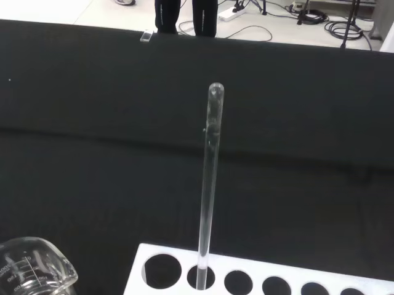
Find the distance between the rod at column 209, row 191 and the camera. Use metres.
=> approximately 0.244 m
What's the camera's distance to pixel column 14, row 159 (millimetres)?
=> approximately 494 mm
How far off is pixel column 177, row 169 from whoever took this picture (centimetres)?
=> approximately 48.8 cm
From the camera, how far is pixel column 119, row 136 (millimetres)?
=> approximately 534 mm
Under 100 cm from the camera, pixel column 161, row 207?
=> yes
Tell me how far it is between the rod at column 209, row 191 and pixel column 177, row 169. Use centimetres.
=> approximately 24.6 cm
